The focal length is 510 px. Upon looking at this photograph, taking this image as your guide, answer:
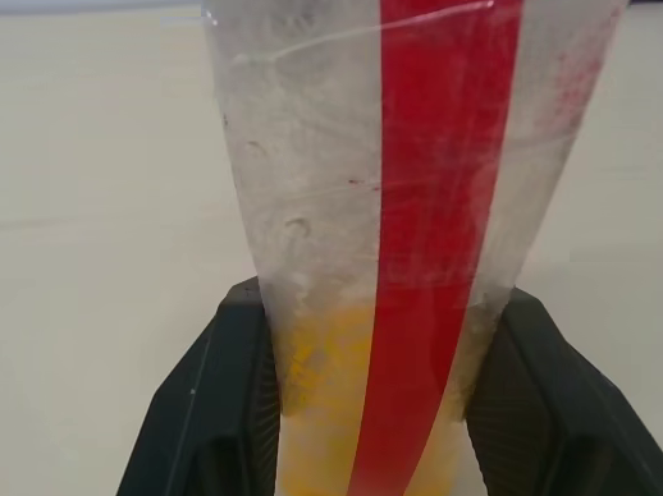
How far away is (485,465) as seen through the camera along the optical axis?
77 millimetres

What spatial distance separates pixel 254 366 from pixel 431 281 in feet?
0.08

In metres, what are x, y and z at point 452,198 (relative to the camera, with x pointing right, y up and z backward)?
(0.014, 0.006, -0.060)

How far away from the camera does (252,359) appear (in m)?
0.07

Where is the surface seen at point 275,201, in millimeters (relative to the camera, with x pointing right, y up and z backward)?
(-7, 6, -63)

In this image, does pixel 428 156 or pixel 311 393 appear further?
pixel 311 393

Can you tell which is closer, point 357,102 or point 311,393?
point 357,102

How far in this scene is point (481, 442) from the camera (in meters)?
0.08

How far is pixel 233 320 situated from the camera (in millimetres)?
72

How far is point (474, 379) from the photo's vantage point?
0.255ft

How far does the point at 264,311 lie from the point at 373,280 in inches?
0.74

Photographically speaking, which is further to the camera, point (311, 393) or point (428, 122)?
point (311, 393)

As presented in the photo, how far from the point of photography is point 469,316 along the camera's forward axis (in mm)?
69

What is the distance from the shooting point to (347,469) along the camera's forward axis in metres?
0.09

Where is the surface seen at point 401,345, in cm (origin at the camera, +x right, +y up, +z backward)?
(1.0, -1.4, -7.0)

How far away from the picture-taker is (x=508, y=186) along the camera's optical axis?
0.06m

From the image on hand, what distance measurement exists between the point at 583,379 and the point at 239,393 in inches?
1.68

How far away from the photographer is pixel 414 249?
0.06 meters

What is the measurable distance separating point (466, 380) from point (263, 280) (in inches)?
1.36
